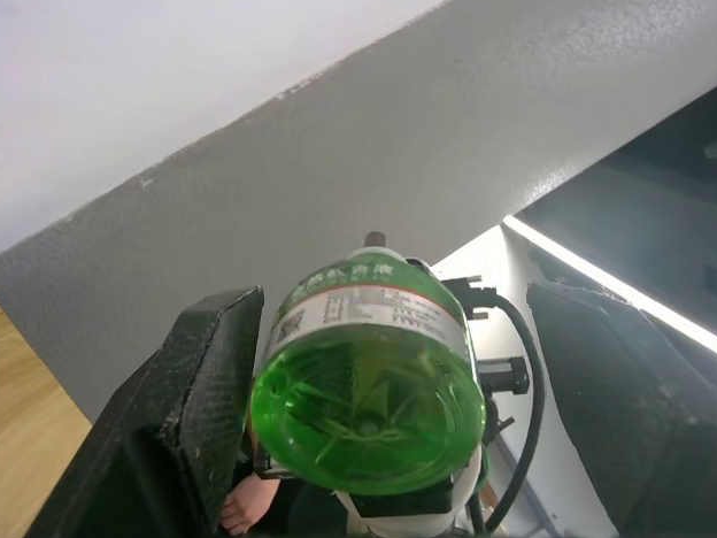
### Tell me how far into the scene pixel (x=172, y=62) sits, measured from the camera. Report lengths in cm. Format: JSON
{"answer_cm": 40.6}

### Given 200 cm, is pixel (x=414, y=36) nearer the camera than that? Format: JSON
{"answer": true}

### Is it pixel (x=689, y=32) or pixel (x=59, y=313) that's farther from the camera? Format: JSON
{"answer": "pixel (x=689, y=32)"}

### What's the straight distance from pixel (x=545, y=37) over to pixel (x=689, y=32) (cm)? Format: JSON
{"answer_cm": 32.7}

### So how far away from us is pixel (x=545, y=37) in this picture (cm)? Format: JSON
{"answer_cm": 76.1}

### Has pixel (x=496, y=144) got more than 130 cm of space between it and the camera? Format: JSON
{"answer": false}

